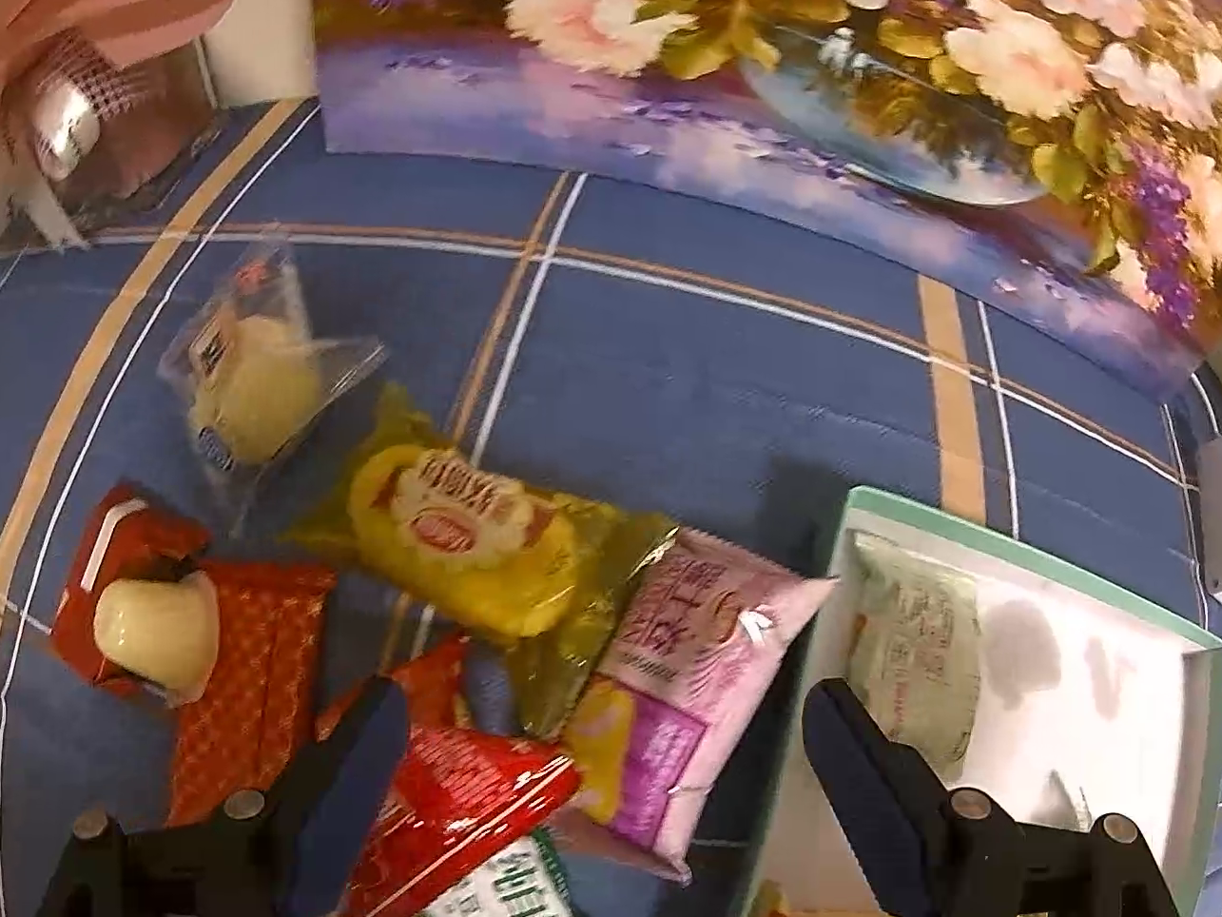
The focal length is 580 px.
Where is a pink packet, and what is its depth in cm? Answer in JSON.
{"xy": [676, 690], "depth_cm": 14.8}
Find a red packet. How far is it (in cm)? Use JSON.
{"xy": [464, 792], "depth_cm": 12.8}
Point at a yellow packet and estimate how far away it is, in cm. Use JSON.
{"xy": [533, 569], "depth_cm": 15.6}
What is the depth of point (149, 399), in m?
0.21
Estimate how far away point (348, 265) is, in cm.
23.9
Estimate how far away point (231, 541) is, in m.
0.19
